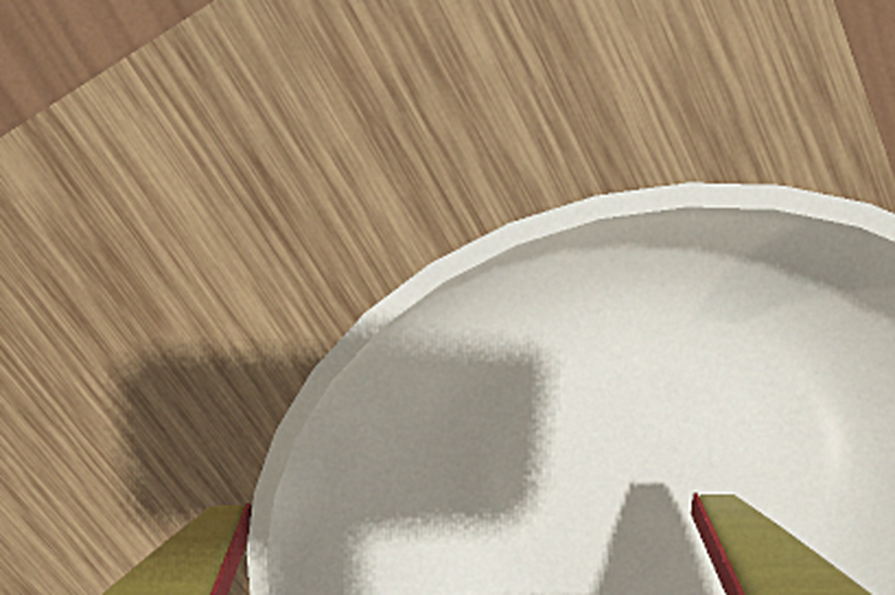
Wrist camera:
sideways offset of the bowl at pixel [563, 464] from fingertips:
1.8 cm to the right
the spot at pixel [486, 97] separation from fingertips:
6.5 cm
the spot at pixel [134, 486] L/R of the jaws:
left
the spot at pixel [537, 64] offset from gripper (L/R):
1.0 cm to the right
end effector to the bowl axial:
2.6 cm
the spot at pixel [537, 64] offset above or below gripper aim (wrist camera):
6.2 cm up
